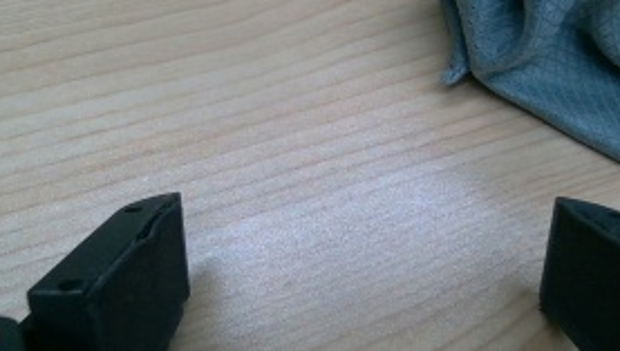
<question>Can you tell if the surface at column 209, row 34 is closer to the camera than the surface at column 553, row 39?</question>
<answer>no</answer>
<question>Which of the two, the surface at column 258, row 343 or the surface at column 462, row 3, is further from the camera?</question>
<answer>surface at column 462, row 3</answer>
<question>Is the surface at column 104, row 99 nearer to the camera than the surface at column 390, row 260, or the other way round?</question>
<answer>surface at column 390, row 260</answer>
<question>Depth of the surface at column 278, row 63 from the viewer, in inches?</question>
<answer>5.4</answer>
